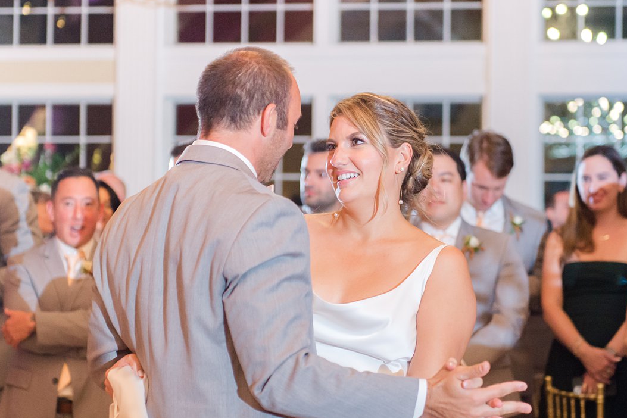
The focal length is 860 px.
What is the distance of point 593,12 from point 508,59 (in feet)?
2.69

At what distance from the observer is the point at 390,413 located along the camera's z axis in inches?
70.7

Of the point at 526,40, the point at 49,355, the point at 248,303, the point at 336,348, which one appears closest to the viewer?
the point at 248,303

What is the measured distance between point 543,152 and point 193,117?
287 centimetres

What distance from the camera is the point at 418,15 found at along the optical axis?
705 centimetres

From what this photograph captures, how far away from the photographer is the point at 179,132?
7.19 m

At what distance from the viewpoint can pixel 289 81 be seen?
2.00 metres

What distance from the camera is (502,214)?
4813 mm

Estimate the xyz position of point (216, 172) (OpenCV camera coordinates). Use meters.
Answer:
(-0.21, -0.08, 1.90)

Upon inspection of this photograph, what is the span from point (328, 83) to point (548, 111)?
1.77 meters

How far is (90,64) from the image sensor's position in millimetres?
7111

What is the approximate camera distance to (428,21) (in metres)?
7.02

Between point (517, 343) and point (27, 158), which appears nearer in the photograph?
point (517, 343)

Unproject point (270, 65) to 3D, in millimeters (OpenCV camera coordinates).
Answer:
(-98, -329, 1975)

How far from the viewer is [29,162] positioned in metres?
7.17

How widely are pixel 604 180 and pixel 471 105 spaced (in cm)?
272

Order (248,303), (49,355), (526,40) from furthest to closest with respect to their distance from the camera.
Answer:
(526,40), (49,355), (248,303)

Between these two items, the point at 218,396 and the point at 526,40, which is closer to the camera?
the point at 218,396

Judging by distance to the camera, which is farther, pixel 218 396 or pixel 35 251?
pixel 35 251

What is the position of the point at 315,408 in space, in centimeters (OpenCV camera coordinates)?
(0, 41, 175)

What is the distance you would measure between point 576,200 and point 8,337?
9.60 ft

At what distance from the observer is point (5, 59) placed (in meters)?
7.13

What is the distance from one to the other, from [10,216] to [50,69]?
2.77m
